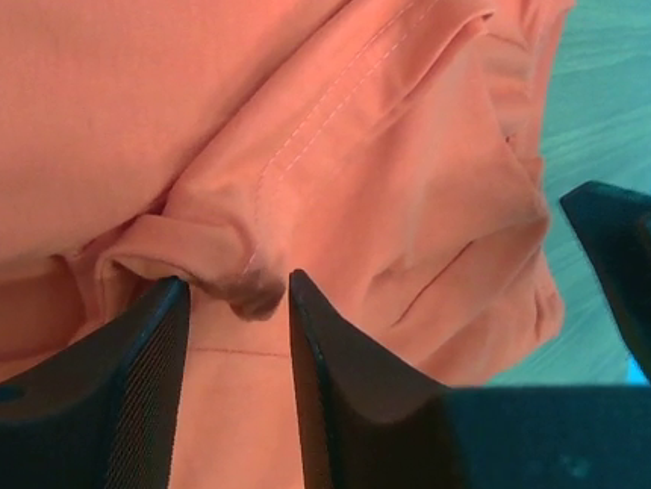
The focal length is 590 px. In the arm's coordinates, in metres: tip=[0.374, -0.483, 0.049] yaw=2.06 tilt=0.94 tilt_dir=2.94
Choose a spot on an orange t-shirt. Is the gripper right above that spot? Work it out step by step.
Orange t-shirt: pixel (82, 70)
Going straight down, the gripper lands at: (234, 284)
Gap right in the image ≈ -0.029 m
Gap up in the image ≈ 0.053 m
Image right, in the arm's axes = (cos(yaw), sin(yaw)) = (cos(2.06), sin(2.06)) = (-0.470, 0.883)
Image up, in the arm's axes = (-sin(yaw), cos(yaw)) = (-0.883, -0.470)
Move = gap right · image right + gap up · image up = -0.029 · (-0.470, 0.883) + 0.053 · (-0.883, -0.470) = (-0.033, -0.051) m
Target = tip + move = (0.374, -0.483) + (-0.033, -0.051) = (0.341, -0.534) m
Length of the move = √((-0.033)² + (-0.051)²) = 0.061 m
Lined up (within 0.02 m)? 0.061 ≥ 0.02, so no
